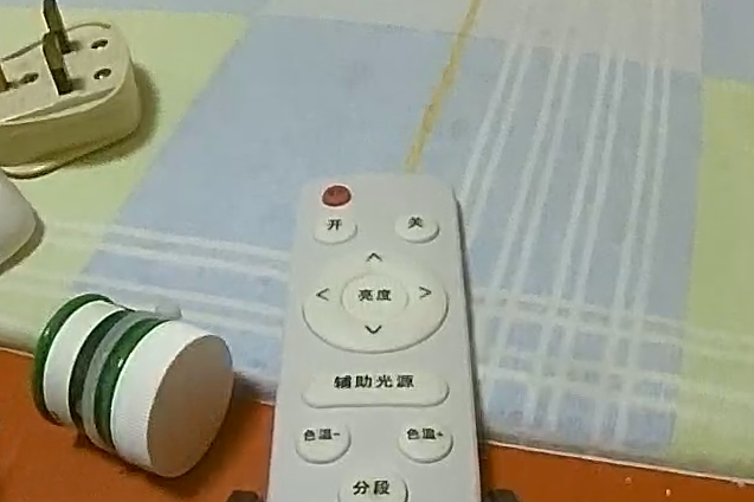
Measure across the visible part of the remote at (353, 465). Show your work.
Real span ≈ 3.5 cm
Endpoints: (270, 465), (478, 465)
Span in pixels = 478 - 270 = 208 px
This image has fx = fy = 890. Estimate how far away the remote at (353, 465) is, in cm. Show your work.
Depth = focal length × real span / span in pixels = 890 × 3.5 / 208 = 15.0 cm
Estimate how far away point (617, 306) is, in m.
0.203
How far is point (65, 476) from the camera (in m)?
0.186
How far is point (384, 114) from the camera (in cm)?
25.2
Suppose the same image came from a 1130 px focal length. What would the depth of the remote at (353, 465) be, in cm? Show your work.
Depth = focal length × real span / span in pixels = 1130 × 3.5 / 208 = 19.0 cm
